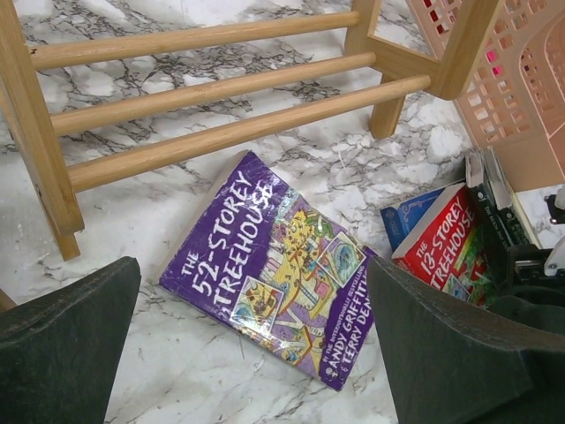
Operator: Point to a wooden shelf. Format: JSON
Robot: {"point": [201, 93]}
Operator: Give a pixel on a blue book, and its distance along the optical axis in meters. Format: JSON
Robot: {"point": [403, 221], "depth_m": 0.42}
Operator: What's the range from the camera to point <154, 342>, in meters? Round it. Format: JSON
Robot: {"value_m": 0.29}
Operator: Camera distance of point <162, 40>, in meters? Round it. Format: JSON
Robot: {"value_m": 0.29}
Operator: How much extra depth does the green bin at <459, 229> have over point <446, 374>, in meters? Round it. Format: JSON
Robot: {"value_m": null}
